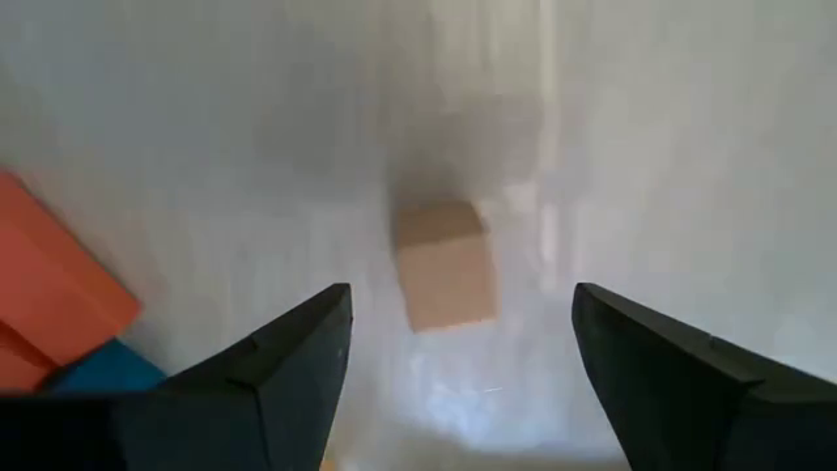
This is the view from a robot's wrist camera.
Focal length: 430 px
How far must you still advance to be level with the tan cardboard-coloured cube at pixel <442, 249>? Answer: About 20 millimeters along the axis.
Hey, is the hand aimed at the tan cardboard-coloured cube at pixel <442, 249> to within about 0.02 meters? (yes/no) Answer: Yes
